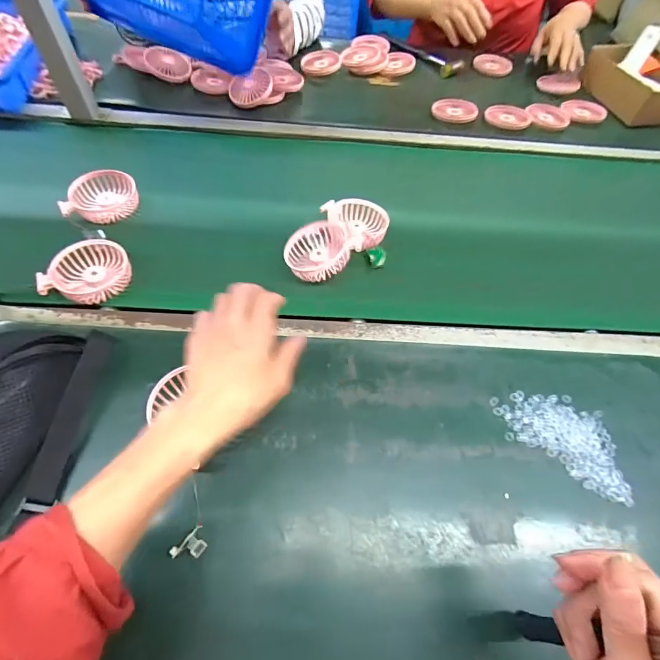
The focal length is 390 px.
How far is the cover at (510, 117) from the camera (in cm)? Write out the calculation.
Endpoints: (483, 115), (531, 119)
Actual size ≈ 9.5 cm
Size in pixels = √((531 - 483)² + (119 - 115)²) = 48 px
Depth = focal length · actual size / size in pixels = 390 · 9.5 / 48 = 77.2 cm
